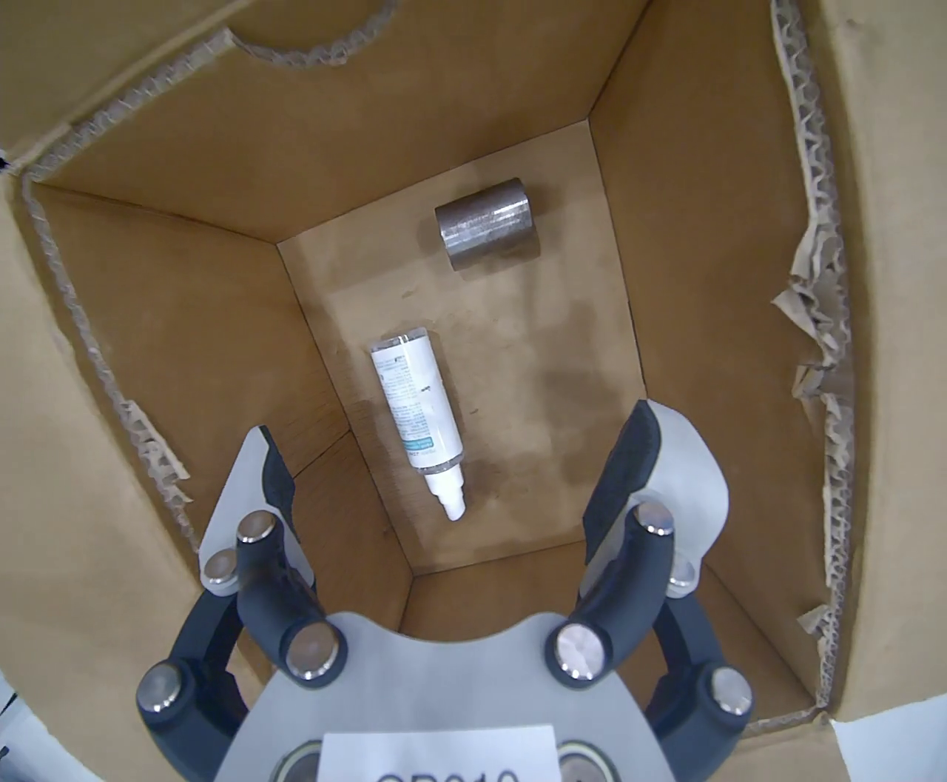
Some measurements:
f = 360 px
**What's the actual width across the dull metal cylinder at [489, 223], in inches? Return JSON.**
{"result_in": 1.4}

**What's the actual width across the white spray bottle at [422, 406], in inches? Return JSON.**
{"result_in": 1.5}

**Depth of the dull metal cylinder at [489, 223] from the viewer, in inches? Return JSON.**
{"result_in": 7.8}

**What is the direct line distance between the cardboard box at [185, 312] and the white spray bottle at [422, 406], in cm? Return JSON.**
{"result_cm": 13.2}

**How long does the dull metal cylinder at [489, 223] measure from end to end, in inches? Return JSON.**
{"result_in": 2.1}

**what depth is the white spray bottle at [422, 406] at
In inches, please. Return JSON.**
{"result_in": 9.1}

